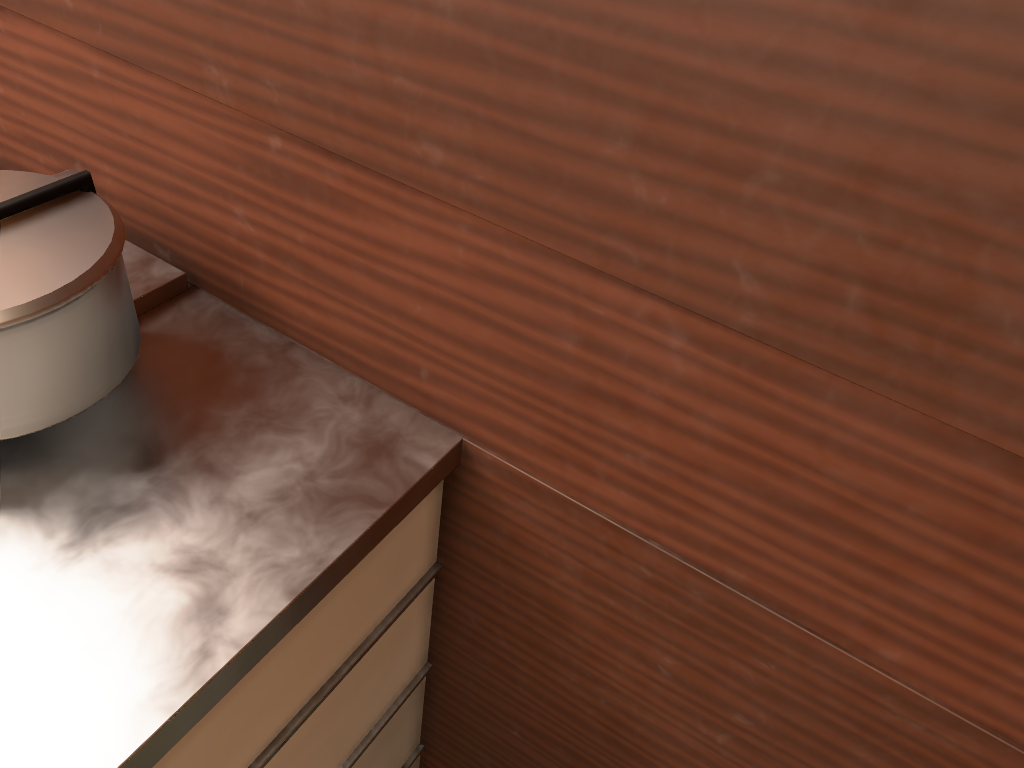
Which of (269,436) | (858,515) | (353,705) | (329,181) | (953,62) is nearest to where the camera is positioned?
(953,62)

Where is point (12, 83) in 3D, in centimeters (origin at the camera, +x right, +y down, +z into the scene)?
(-62.7, -37.7, 102.0)

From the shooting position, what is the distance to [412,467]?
84.4 cm

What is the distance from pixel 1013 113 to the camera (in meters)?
0.45

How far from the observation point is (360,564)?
33.42 inches

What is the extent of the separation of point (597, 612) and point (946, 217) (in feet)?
1.88

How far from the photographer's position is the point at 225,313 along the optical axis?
99.6cm

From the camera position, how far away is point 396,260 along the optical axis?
80.1 centimetres

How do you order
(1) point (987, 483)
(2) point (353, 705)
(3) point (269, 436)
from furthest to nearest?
(2) point (353, 705), (3) point (269, 436), (1) point (987, 483)

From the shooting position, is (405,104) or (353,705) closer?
(405,104)

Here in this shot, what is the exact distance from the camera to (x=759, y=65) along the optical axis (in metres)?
0.52

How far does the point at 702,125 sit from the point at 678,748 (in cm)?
73.9

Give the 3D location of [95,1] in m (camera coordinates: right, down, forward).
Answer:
(-0.431, -0.396, 0.840)

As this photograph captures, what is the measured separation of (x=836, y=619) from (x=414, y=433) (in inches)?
17.86

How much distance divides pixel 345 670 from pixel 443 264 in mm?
482

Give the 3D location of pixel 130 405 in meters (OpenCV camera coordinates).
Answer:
(-0.406, 0.023, 0.863)

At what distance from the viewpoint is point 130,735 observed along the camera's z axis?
0.61 m

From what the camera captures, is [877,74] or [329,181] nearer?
[877,74]

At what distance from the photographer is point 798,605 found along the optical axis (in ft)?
2.45

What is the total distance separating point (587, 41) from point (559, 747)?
930 millimetres

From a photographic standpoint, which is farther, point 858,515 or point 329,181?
point 329,181

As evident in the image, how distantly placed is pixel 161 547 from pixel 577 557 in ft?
1.37

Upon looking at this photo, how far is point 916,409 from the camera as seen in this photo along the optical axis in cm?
57.7
